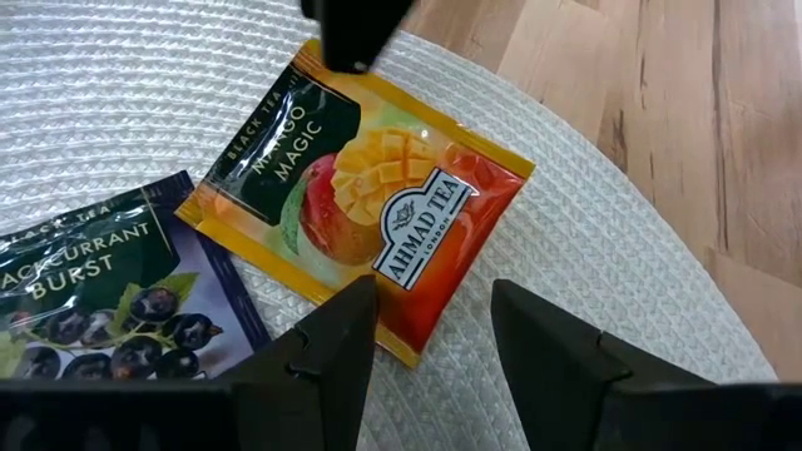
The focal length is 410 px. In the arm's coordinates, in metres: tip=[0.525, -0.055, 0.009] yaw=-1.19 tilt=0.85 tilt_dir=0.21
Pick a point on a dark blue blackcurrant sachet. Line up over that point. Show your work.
Dark blue blackcurrant sachet: at (88, 301)
Spot straight below the gripper: (441, 299)
Offset right in the image ~ -0.082 m
Offset up in the image ~ -0.007 m
Image right, in the arm's axes = (cos(yaw), sin(yaw)) = (cos(-1.19), sin(-1.19)) = (0.372, -0.928)
Image up, in the arm's axes = (-sin(yaw), cos(yaw)) = (0.928, 0.372)
Move = offset right * image right + offset up * image up = -0.082 * (0.372, -0.928) + (-0.007) * (0.928, 0.372) = (-0.037, 0.073) m
Goal = tip + move = (0.525, -0.055) + (-0.037, 0.073) = (0.488, 0.018) m
Distance to move = sqrt((-0.037)**2 + 0.073**2) = 0.082 m
Lined up already (within 0.02 m)? 0.082 >= 0.02, so no
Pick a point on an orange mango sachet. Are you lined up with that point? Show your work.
Orange mango sachet: at (377, 213)
Spot straight below the gripper: (441, 299)
Offset right in the image ~ -0.020 m
Offset up in the image ~ 0.018 m
Image right, in the arm's axes = (cos(yaw), sin(yaw)) = (cos(-1.19), sin(-1.19)) = (0.372, -0.928)
Image up, in the arm's axes = (-sin(yaw), cos(yaw)) = (0.928, 0.372)
Move = offset right * image right + offset up * image up = -0.020 * (0.372, -0.928) + 0.018 * (0.928, 0.372) = (0.009, 0.025) m
Goal = tip + move = (0.525, -0.055) + (0.009, 0.025) = (0.534, -0.030) m
Distance to move = sqrt(0.009**2 + 0.025**2) = 0.027 m
Lined up (within 0.02 m)? 0.027 >= 0.02, so no
